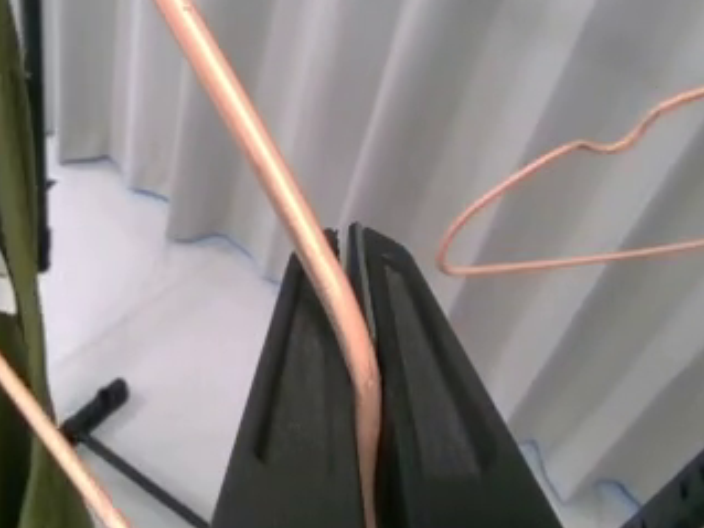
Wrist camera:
I'd like the distance from the camera to the point at (x=160, y=252). Measure in meters.
=> 1.63
What's the as-the-crow-flies distance from the point at (x=288, y=49) to the point at (x=151, y=98)? Measure in meters.
=> 0.40
What's the distance to the point at (x=484, y=131) from the camera position? Measure in meters.
=> 1.21
Could you check if the point at (x=665, y=292) is closer to the camera than 0.55 m?
=> No.
